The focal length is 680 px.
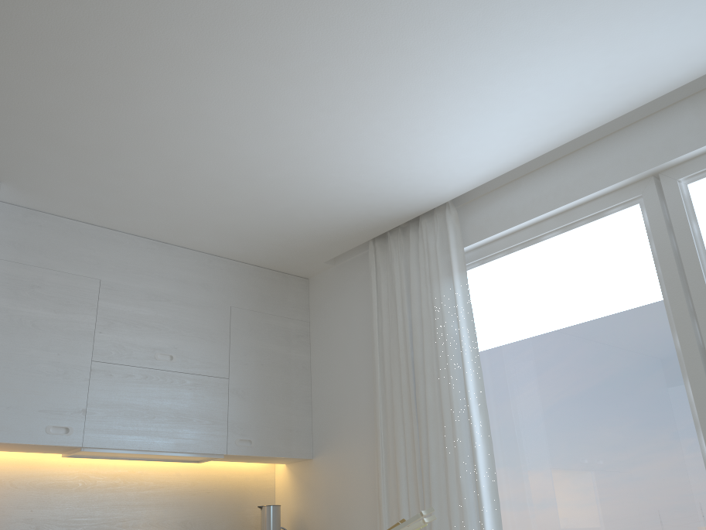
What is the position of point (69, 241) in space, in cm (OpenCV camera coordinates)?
(-148, -13, 354)

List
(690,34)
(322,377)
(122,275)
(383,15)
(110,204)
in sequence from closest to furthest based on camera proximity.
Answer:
1. (383,15)
2. (690,34)
3. (110,204)
4. (122,275)
5. (322,377)

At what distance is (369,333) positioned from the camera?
4.01 m

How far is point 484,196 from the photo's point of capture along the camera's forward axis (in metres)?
3.56

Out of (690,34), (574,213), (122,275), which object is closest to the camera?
(690,34)

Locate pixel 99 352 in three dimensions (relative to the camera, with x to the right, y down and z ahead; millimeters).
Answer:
(-1288, 443, 3471)

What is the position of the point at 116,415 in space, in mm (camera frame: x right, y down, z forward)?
(-1184, 749, 3434)

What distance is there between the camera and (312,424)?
4230 mm

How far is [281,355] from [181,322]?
0.69m

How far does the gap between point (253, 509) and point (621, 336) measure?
2.47 meters

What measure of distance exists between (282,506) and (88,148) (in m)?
2.50

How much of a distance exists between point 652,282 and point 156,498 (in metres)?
2.81

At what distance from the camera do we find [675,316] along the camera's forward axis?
2758mm

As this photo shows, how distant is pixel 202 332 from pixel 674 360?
2.42m

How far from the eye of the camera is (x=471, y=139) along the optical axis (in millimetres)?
3056

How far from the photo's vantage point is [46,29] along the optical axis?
226 cm

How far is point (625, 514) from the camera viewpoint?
2.79 meters

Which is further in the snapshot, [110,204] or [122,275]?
[122,275]

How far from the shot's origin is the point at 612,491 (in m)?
2.84

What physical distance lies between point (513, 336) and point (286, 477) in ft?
5.93

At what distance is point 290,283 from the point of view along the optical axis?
446 cm

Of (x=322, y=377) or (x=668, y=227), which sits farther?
(x=322, y=377)

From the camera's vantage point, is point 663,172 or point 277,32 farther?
point 663,172
